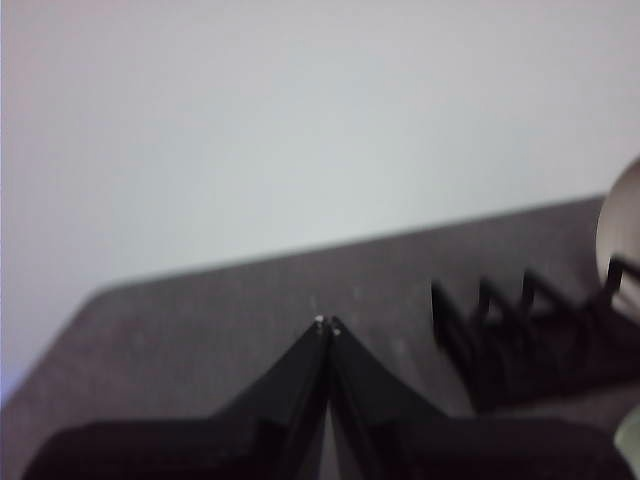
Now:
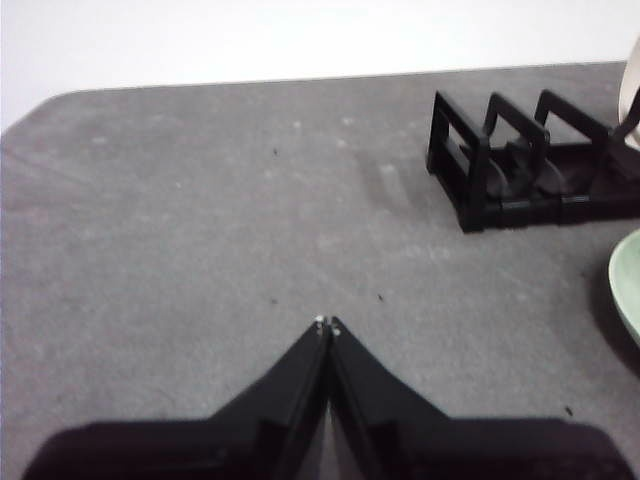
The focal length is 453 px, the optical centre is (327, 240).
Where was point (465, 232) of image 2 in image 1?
[478, 411]
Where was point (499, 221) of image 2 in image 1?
[507, 401]
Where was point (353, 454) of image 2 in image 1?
on the gripper
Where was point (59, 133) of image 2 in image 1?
[102, 336]
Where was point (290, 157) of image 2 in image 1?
hidden
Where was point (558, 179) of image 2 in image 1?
[554, 353]
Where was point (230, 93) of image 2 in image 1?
[250, 273]
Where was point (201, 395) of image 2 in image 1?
out of view
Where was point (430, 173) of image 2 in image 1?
[438, 345]
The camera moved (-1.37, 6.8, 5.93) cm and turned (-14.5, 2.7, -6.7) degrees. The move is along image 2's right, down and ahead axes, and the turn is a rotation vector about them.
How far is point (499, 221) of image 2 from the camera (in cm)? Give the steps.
Match in image 1: (507, 401)
Lens distortion: small
Corrected for the turn = (507, 401) rotated by (14.5, -2.7, 6.7) degrees = (461, 296)
Parallax in y = 296 - 221 = 75 px
Pixels from centre = 296 - 240 = 56 px
Depth = (focal length * move down - pixels from centre * move ahead) / parallax = (453 * 6.8 - 56 * 5.93) / 75 = (3080.4 - 332.08) / 75 = 2748.32 / 75 = 36.6 cm
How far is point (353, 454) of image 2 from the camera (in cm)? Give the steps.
Match in image 1: it moves with the camera, so can't triangulate
Depth ~ 8.7 cm
